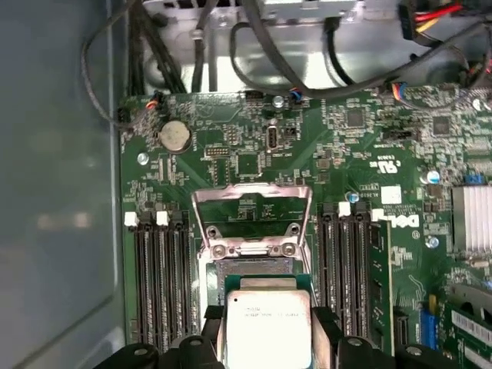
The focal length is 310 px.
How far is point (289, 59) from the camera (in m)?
0.221
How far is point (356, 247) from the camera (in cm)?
20.1
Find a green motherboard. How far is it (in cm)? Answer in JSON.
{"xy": [371, 167], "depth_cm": 20.6}
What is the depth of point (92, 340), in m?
0.171
